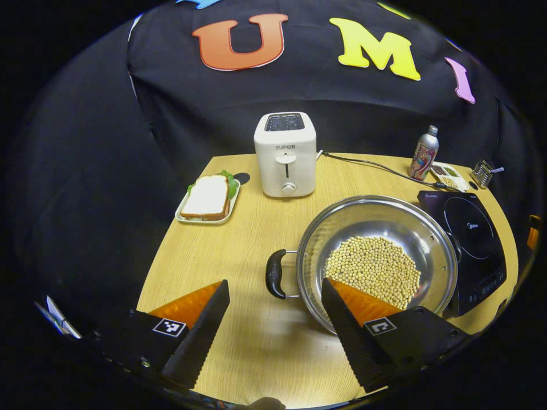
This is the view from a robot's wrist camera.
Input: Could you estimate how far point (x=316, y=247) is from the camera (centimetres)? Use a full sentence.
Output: The distance from the camera to point (x=316, y=247) comes out to 25.2cm.
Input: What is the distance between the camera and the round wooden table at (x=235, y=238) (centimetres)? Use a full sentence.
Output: Seen from the camera, the round wooden table at (x=235, y=238) lies at a depth of 32.7cm.
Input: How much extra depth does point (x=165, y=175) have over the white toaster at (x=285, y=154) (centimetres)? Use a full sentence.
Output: Behind the white toaster at (x=285, y=154), at a greater camera distance, sits point (x=165, y=175), by 31.5cm.
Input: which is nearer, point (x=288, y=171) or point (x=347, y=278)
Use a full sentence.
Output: Out of point (x=288, y=171) and point (x=347, y=278), closest to the camera is point (x=347, y=278).
